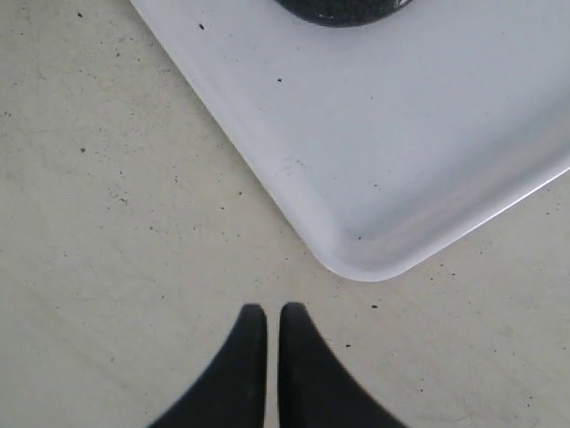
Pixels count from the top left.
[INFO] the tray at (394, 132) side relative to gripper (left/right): right
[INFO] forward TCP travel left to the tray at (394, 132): 12.6cm
